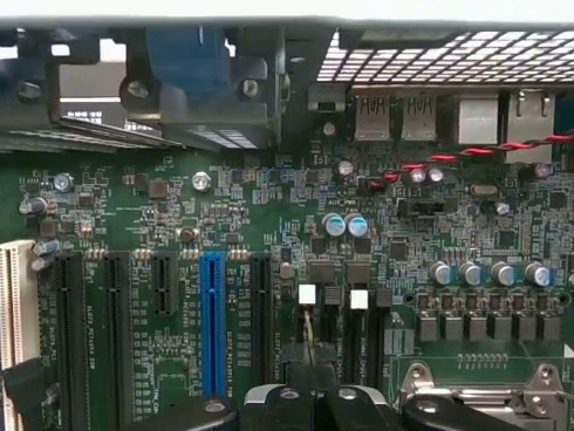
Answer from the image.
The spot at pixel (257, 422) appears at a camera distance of 3.6 in.
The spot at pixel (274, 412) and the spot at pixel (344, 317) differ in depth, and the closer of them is the spot at pixel (274, 412).
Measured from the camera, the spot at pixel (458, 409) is 3.8 in away.
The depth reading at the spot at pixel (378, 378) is 7.8 in.
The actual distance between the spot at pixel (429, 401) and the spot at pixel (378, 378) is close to 4.1 in.
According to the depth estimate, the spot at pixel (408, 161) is 7.5 in from the camera.
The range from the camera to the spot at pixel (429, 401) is 4.0 in.
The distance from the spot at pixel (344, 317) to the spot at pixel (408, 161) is 2.8 in.
